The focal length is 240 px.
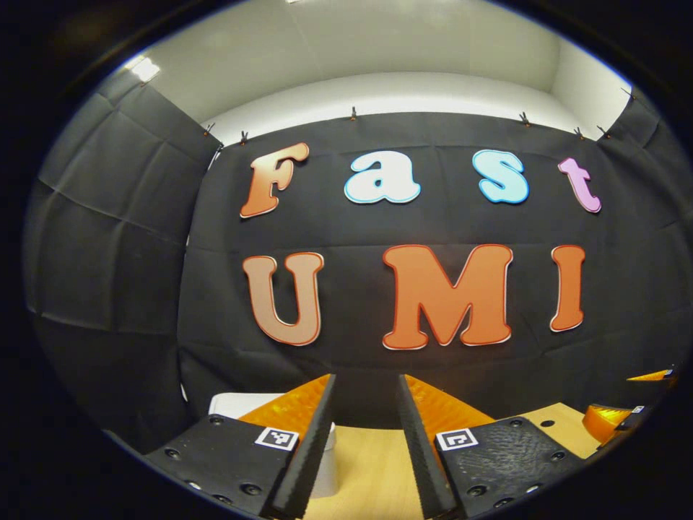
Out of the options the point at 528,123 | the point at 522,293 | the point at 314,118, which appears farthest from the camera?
the point at 314,118

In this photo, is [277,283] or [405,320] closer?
[405,320]

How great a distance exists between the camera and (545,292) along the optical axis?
51.1 cm

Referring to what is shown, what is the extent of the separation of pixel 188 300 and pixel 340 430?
0.831 metres

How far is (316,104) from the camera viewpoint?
3.434 ft

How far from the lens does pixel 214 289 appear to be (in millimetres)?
789

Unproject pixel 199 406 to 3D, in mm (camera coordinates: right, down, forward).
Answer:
(-659, 703, 650)

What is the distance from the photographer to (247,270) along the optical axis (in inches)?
30.81

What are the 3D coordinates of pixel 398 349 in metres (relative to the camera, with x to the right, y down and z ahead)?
(0.146, 0.295, 0.614)

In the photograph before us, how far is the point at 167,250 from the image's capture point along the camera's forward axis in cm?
73.6

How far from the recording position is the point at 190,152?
827mm

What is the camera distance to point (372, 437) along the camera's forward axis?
58.8 centimetres

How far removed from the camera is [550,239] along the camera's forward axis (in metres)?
0.526

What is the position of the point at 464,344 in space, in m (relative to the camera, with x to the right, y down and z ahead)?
(0.338, 0.278, 0.565)

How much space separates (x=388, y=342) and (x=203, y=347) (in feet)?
2.360

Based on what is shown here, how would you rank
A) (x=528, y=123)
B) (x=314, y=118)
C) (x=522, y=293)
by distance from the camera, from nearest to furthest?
(x=522, y=293), (x=528, y=123), (x=314, y=118)

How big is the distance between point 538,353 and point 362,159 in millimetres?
995

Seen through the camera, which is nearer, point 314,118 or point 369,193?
point 369,193

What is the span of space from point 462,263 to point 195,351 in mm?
1043

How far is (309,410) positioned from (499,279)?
643 mm

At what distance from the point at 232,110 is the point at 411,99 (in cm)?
143.1

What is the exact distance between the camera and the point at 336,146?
85.0 cm

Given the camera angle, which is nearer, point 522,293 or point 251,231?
point 522,293
